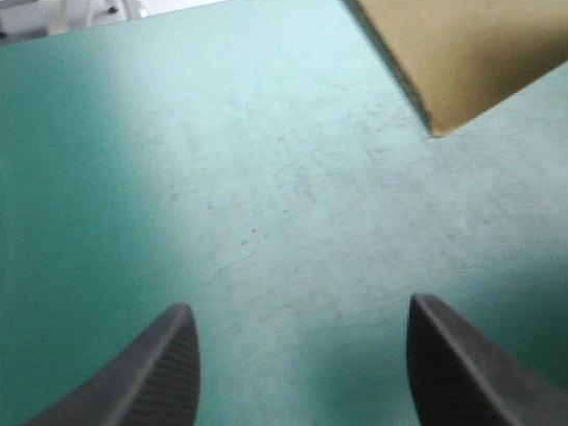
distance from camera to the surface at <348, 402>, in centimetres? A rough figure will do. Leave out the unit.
28
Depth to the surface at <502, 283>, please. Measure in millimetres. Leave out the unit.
325
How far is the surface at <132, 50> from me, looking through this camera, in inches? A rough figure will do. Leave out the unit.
24
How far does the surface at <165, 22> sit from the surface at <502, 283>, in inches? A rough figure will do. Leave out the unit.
21
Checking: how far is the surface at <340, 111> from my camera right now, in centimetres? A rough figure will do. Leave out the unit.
48
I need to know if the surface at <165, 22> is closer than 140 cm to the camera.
Yes.
